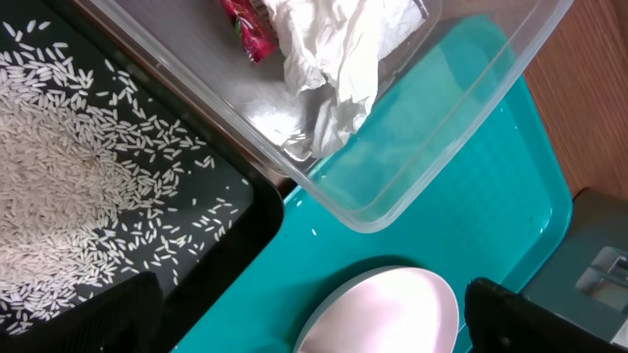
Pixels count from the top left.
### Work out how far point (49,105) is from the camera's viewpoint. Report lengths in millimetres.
178 mm

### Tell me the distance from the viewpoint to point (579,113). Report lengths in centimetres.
36.6 cm

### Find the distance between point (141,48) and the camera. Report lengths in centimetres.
18.9 cm

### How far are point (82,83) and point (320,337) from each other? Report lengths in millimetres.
266 mm

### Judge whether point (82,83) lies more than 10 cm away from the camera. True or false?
true

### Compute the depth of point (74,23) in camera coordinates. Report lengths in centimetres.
17.4 cm

